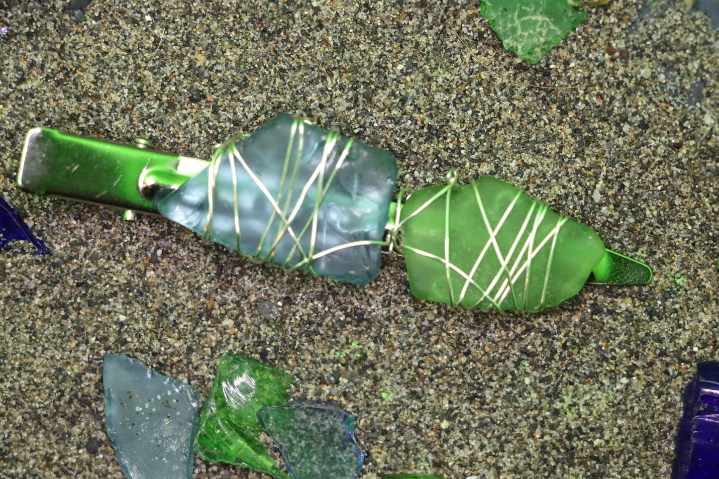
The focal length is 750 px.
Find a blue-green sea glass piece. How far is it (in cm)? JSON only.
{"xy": [292, 198], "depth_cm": 7.0}
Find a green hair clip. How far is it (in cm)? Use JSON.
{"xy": [342, 214], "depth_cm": 7.0}
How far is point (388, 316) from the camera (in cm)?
7.5
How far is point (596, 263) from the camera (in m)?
0.071
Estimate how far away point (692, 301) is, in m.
0.075
